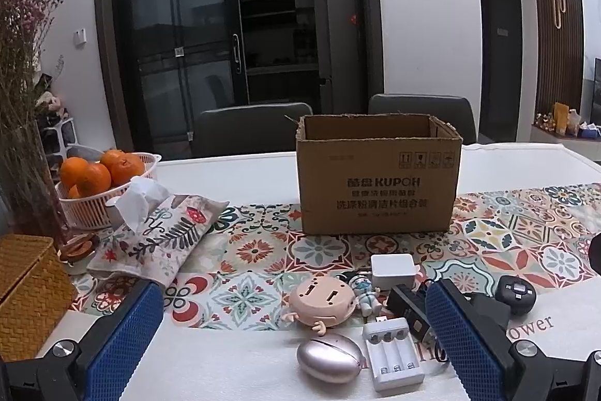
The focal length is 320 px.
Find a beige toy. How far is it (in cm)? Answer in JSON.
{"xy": [322, 303], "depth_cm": 30.3}
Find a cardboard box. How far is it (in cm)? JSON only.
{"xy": [368, 172], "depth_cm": 41.2}
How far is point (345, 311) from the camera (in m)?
0.303
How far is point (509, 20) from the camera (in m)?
2.358
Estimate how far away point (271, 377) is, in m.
0.264
